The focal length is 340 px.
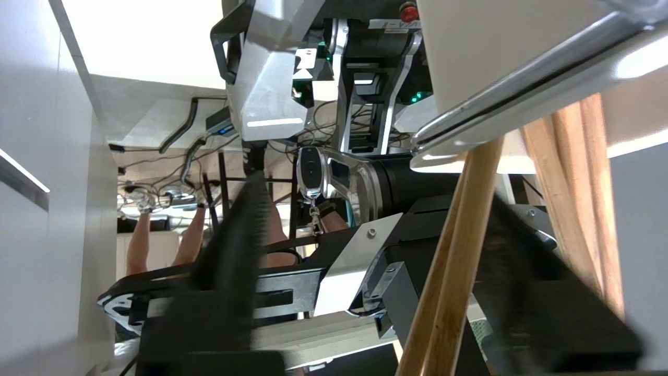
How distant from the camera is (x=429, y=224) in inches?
15.87

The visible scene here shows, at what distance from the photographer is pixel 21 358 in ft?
1.464

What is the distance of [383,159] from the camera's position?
0.492m

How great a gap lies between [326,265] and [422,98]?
1.731 feet

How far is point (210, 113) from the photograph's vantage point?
115.5cm

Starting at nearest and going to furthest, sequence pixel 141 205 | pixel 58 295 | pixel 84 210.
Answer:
1. pixel 58 295
2. pixel 84 210
3. pixel 141 205

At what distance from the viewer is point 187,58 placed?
874mm

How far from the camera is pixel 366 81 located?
675mm

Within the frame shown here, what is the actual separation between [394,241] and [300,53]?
392 mm

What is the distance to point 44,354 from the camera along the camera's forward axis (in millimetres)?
524

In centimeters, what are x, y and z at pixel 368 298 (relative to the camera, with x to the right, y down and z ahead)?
(5.1, 15.8, 50.5)

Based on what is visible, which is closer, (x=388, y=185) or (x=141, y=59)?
(x=388, y=185)

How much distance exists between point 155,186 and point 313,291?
1724 millimetres

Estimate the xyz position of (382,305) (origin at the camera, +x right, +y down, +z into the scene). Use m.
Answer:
(0.074, 0.173, 0.520)

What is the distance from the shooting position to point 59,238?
2.039ft

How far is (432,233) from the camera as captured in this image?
39.5cm

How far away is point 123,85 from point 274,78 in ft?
1.976

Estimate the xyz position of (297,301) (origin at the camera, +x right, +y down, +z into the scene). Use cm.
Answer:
(-4.5, 13.4, 42.1)

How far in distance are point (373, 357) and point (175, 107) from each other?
0.988m

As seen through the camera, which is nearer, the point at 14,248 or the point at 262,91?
the point at 14,248

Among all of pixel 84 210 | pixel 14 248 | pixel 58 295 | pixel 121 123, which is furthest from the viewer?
pixel 121 123

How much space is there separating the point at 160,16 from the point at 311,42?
1.279ft

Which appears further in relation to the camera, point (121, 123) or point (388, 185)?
point (121, 123)
